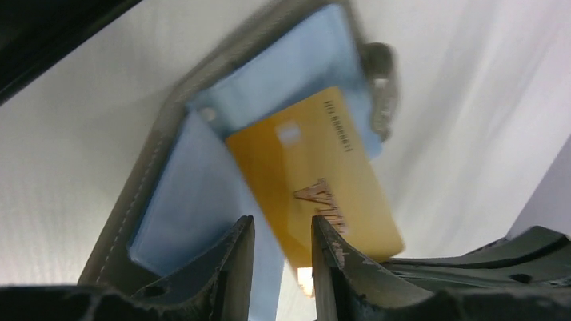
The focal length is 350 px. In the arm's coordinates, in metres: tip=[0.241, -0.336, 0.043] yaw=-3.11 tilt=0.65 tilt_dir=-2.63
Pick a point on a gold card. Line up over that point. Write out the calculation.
Gold card: at (302, 161)
Where the gripper would land: (270, 209)
Offset right in the image ≈ 0.017 m
Offset up in the image ≈ 0.020 m
Image right, in the arm's axes = (cos(yaw), sin(yaw)) = (cos(-3.11), sin(-3.11)) = (-1.000, -0.032)
Image up, in the arm's axes = (-sin(yaw), cos(yaw)) = (0.032, -1.000)
Move = offset right × image right + offset up × image up = 0.017 × (-1.000, -0.032) + 0.020 × (0.032, -1.000) = (-0.016, -0.021) m
Target = tip + move = (0.241, -0.336) + (-0.016, -0.021) = (0.225, -0.357) m
Length of the move = √((-0.016)² + (-0.021)²) = 0.026 m
Lined up to begin with (within 0.02 m)? 0.026 ≥ 0.02, so no
